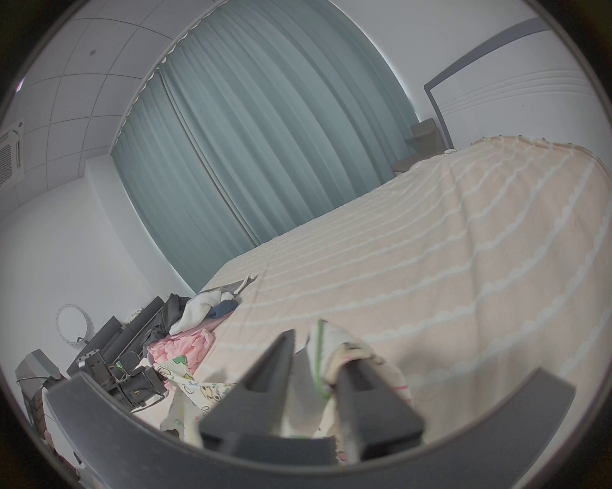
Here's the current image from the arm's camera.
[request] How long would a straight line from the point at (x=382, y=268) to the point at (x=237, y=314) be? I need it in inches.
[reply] Roughly 18.9 inches in a straight line.
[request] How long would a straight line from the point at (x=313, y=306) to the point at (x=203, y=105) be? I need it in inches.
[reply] Roughly 72.1 inches in a straight line.
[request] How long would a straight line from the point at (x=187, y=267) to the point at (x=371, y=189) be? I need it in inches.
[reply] Roughly 96.9 inches in a straight line.
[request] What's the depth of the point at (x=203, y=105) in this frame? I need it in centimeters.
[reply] Approximately 106.4 centimeters.
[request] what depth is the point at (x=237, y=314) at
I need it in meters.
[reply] Estimated at 0.518 meters.
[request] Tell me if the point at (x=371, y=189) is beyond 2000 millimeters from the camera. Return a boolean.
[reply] false
